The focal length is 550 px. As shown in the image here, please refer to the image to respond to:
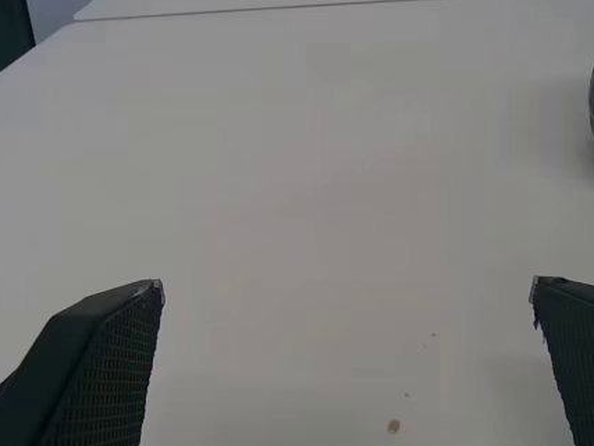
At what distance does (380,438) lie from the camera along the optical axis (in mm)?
114

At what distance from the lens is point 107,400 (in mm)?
73

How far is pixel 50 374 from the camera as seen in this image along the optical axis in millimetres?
64

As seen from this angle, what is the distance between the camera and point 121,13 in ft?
1.261

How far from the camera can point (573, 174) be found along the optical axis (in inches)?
6.99

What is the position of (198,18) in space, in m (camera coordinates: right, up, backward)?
(-0.061, 0.125, -0.343)

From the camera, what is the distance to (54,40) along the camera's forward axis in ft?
1.204

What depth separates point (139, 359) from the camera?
8.8 cm

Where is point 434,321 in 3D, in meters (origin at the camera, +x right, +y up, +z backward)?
(0.035, -0.025, -0.137)

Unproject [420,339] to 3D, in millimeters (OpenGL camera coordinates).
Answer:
(30, -29, -134)

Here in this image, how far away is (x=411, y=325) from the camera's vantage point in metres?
0.137

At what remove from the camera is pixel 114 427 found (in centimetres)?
7.6
